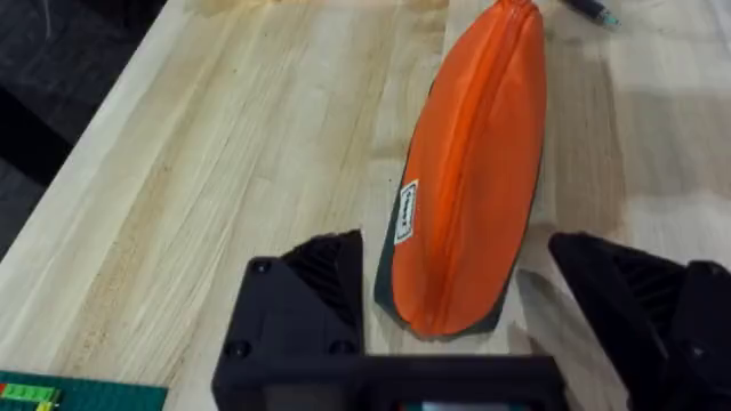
How far does the camera sit from the surface at (291, 349)? (Unit: cm) No need to be exact. Reply in plain English. In this image, the depth of the surface at (291, 349) is roughly 13 centimetres.
Estimate depth: the surface at (395, 288). (Unit: cm) No need to be exact. Reply in plain English. The camera depth at the surface at (395, 288) is 24 centimetres.
How far apart are the surface at (291, 349) and the surface at (594, 214) in real space, point to point? (Unit: cm) No need to be exact. Reply in plain English. Measured point to point, the surface at (291, 349) and the surface at (594, 214) are 24 centimetres apart.
Tell me which of the surface at (665, 368) and the surface at (152, 351) is more distant from the lens. Reply in plain English. Of the pair the surface at (665, 368) and the surface at (152, 351), the one farther out is the surface at (152, 351).
Give me the range from the camera to the surface at (519, 77). (Unit: cm) No need to be exact. Reply in plain English. The z-distance from the camera to the surface at (519, 77) is 24 centimetres.
Estimate how far from the lens the surface at (401, 321) is. (Unit: cm) No need to be exact. Reply in plain English. Seen from the camera, the surface at (401, 321) lies at a depth of 26 centimetres.
Measure how far the surface at (401, 321) and the surface at (665, 368) are from each other. (Unit: cm) No need to be exact. Reply in plain English. A string stretched from the surface at (401, 321) to the surface at (665, 368) would measure 16 centimetres.
Next, the distance between the surface at (152, 351) and the surface at (519, 77). (Unit: cm) No need to be exact. Reply in plain English. The distance of the surface at (152, 351) from the surface at (519, 77) is about 28 centimetres.
